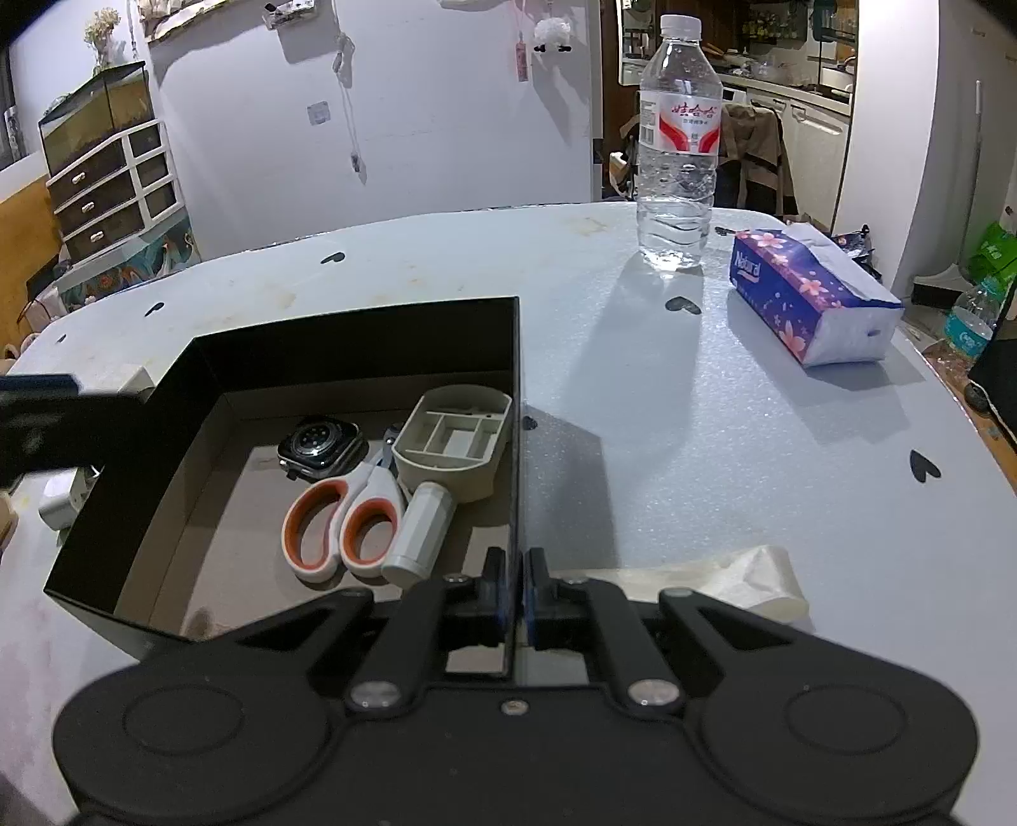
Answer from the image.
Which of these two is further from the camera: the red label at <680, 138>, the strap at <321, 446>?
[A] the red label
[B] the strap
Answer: [A]
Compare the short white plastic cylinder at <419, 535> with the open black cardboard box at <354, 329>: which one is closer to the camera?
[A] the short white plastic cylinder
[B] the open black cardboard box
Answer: [A]
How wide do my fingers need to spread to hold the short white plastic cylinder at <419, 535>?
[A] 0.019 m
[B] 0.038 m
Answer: [A]
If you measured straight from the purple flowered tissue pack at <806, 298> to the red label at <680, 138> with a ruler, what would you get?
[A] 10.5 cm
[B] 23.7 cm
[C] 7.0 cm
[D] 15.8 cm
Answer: [D]
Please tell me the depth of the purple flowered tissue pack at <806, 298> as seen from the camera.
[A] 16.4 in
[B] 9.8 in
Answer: [B]
